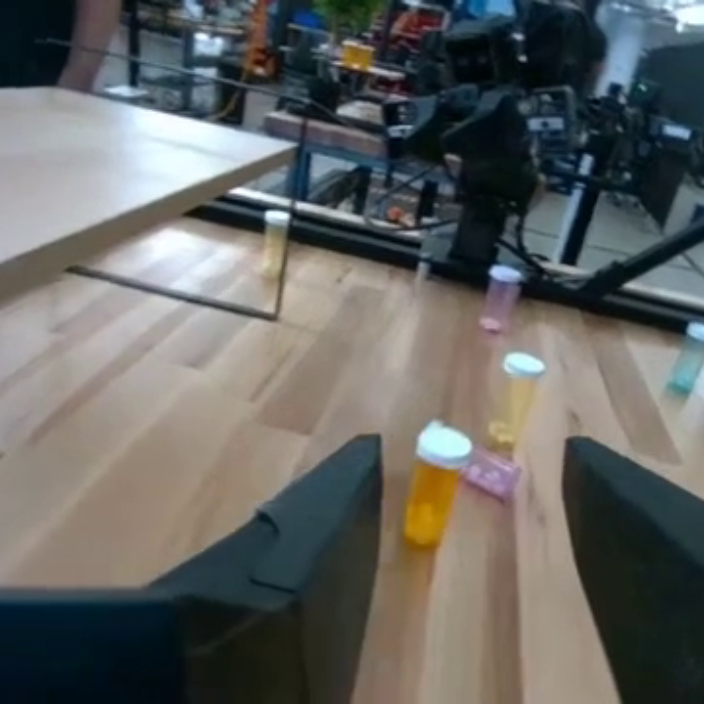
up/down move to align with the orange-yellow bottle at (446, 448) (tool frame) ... down by 3.7 inches
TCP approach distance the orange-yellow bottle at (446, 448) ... 7.2 inches
